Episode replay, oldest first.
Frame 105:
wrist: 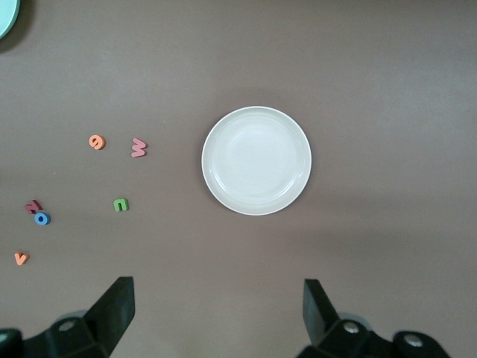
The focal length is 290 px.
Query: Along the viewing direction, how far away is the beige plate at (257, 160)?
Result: 54.0 centimetres
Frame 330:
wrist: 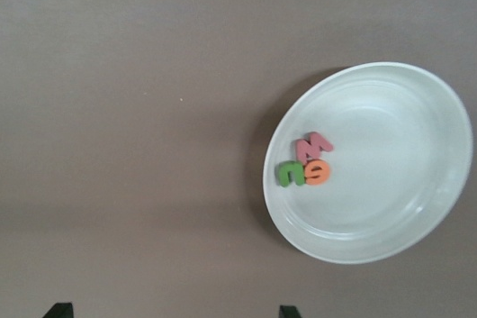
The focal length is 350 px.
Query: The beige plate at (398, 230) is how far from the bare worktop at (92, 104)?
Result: 33.5 centimetres
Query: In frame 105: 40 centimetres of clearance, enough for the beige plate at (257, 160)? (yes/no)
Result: yes
